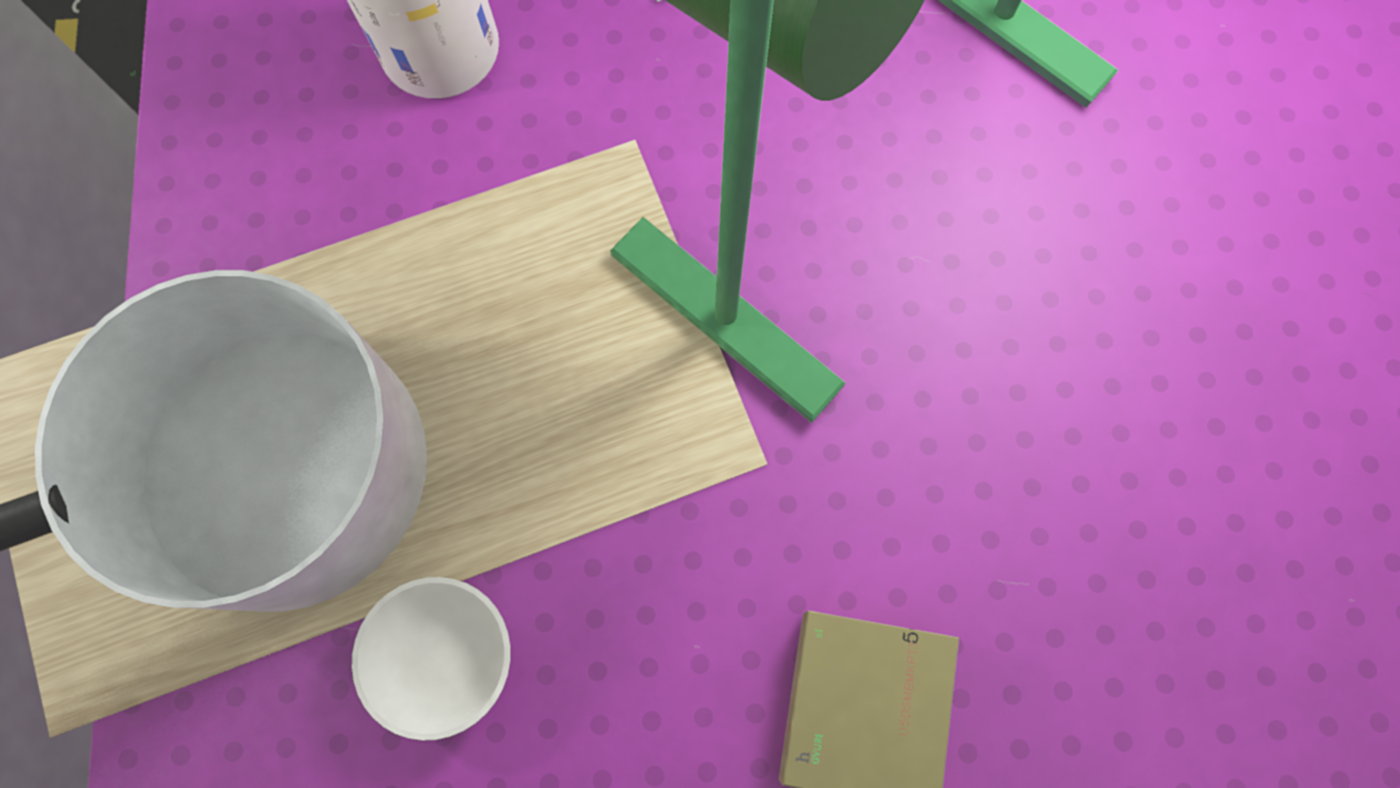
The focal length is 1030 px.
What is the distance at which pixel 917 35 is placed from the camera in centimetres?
67.2

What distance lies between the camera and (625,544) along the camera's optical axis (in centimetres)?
58.8

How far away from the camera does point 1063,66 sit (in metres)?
0.65

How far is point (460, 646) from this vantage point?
0.57 meters

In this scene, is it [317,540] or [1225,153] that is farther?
[1225,153]

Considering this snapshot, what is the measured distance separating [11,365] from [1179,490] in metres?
0.69

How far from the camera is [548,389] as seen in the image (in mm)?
609

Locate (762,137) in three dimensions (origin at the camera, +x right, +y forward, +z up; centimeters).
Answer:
(4.0, 65.4, 16.3)

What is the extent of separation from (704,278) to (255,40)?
13.36 inches

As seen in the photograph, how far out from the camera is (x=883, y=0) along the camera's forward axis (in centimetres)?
39.8

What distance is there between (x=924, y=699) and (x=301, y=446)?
1.238ft

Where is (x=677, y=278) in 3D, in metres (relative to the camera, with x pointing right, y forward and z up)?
(-0.013, 0.614, 0.069)

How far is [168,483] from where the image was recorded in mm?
590

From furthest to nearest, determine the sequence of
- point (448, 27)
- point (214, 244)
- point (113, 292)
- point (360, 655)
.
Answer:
1. point (113, 292)
2. point (214, 244)
3. point (448, 27)
4. point (360, 655)

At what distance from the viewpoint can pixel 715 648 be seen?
57.4 centimetres

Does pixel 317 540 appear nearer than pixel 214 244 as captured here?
Yes

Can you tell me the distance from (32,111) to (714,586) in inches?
39.52

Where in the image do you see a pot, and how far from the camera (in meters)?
[224, 449], 0.595 meters
